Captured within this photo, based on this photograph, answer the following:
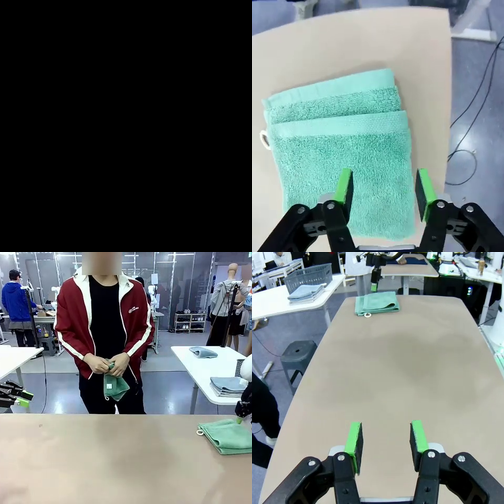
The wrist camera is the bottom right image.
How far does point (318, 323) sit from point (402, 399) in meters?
2.423

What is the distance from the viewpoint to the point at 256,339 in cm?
249.6

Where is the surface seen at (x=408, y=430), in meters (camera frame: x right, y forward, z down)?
(0.066, 0.402, 0.114)

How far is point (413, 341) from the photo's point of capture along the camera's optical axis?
618 millimetres

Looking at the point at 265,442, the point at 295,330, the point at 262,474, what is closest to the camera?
the point at 262,474

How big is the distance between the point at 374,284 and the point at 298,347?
0.943 m

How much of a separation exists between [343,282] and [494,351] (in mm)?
3441

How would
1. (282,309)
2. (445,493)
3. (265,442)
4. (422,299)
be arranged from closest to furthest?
(445,493)
(422,299)
(282,309)
(265,442)

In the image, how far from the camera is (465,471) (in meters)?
0.083

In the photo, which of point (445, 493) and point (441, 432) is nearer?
point (445, 493)

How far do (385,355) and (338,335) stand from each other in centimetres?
22.0

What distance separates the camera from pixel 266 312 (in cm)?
98.1

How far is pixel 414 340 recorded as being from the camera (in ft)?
2.048

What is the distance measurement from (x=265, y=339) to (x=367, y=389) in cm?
261.2

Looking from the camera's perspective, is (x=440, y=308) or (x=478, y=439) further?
(x=440, y=308)

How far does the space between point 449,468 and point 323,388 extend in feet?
1.486

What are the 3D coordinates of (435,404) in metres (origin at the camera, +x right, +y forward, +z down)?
(0.139, 0.441, 0.065)

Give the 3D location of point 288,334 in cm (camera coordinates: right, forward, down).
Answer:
(-126.7, 245.0, -62.0)

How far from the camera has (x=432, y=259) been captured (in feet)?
6.197

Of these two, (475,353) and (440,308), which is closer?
(475,353)

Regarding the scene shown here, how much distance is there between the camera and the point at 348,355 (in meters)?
0.598

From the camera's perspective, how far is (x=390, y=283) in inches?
131.30

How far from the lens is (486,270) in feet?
5.639
